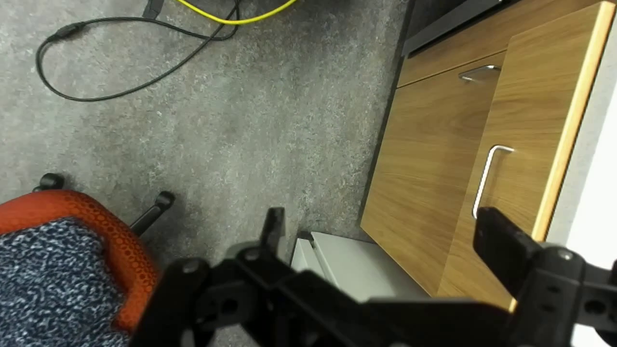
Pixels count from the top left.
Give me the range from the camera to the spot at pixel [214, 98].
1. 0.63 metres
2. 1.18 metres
2
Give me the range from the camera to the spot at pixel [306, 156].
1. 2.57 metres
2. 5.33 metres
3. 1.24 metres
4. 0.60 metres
3
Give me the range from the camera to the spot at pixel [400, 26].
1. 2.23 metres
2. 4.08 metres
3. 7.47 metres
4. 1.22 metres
4
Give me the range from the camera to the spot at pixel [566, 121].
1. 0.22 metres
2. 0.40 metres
2
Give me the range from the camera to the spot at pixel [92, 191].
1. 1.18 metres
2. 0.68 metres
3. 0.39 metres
1
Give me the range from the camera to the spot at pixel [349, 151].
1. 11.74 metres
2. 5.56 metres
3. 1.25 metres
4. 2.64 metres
3
